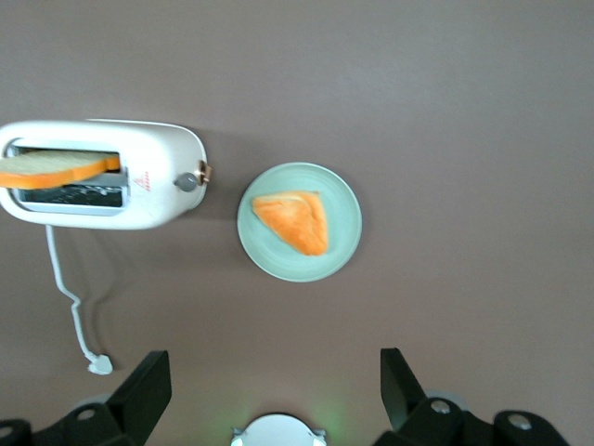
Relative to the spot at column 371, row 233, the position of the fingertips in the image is lower.
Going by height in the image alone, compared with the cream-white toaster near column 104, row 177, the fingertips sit lower.
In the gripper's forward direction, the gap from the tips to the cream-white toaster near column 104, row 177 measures 11.3 in.
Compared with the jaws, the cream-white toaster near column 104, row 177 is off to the left.
